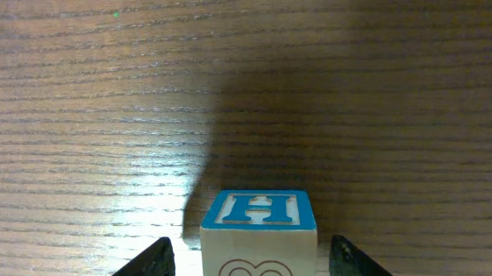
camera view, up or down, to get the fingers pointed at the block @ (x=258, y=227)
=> Up
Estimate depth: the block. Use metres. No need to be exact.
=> About 0.07 m
